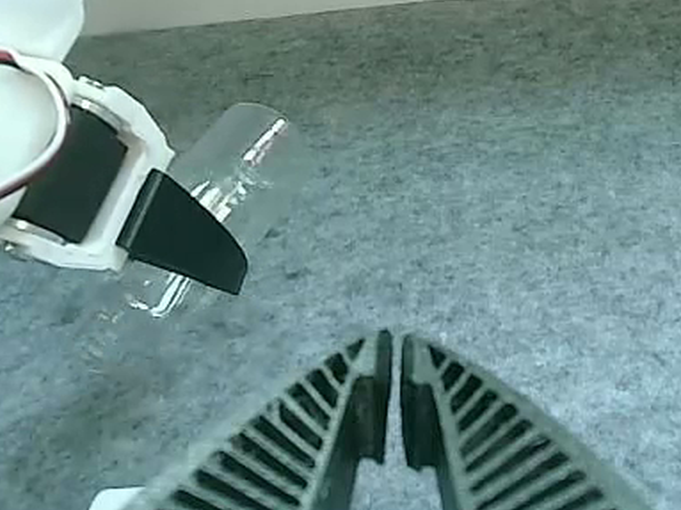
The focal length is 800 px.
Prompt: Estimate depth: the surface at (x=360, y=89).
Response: 38.1 centimeters

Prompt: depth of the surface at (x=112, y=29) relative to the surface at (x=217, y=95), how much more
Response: 6.9 centimeters

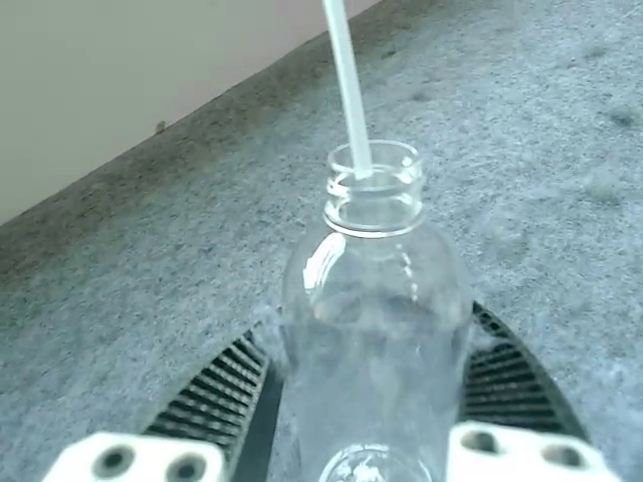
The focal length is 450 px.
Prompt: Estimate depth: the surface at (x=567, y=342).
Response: 20.8 centimeters

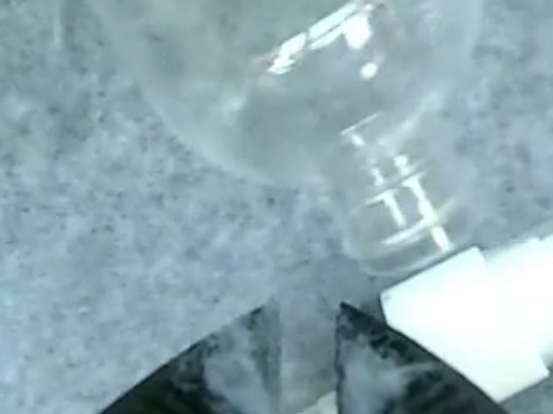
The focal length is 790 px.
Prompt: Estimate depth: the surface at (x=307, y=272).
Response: 13.0 centimeters

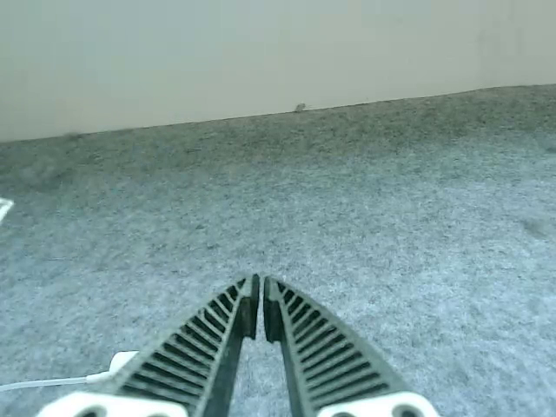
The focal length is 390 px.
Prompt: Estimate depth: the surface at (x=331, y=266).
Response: 26.5 centimeters

